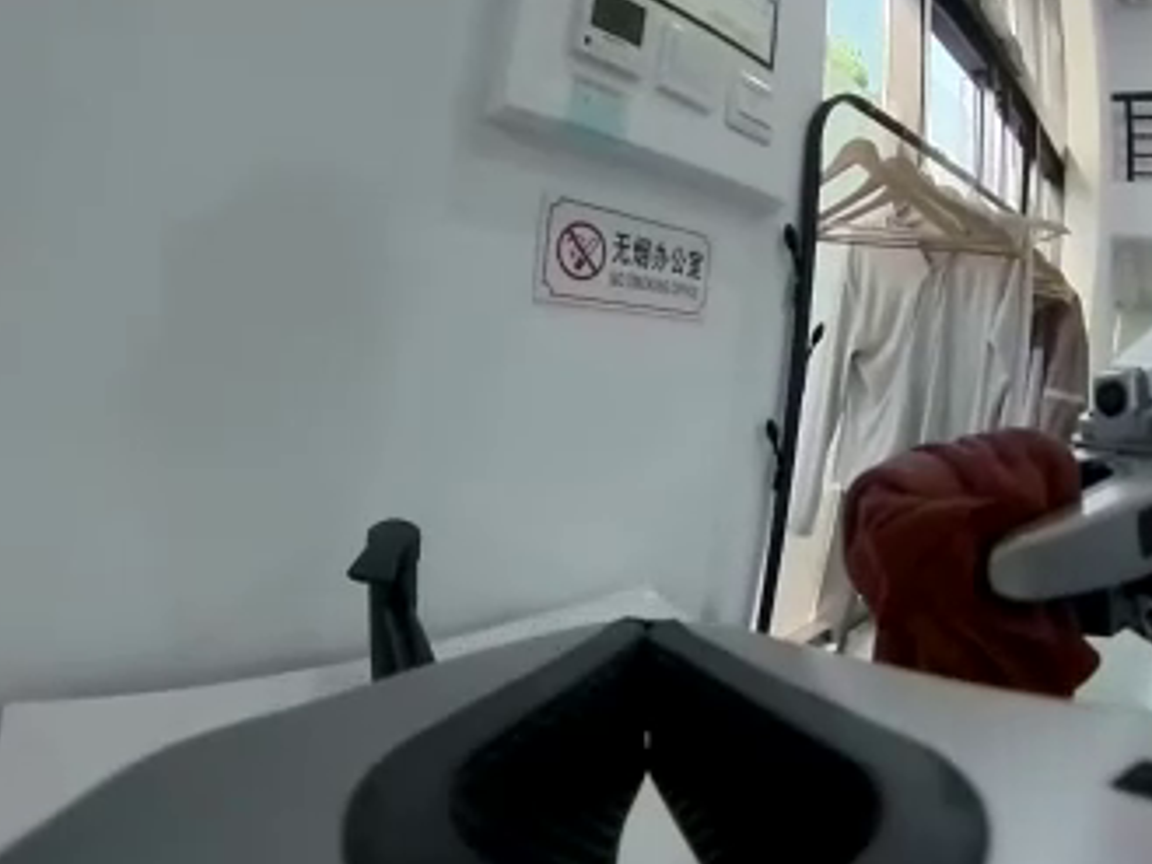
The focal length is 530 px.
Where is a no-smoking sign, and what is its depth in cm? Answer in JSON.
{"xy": [597, 257], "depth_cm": 58.3}
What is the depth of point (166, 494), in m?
0.35
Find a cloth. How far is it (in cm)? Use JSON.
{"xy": [922, 522], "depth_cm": 17.1}
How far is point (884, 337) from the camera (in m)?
1.03
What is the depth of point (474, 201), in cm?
49.0
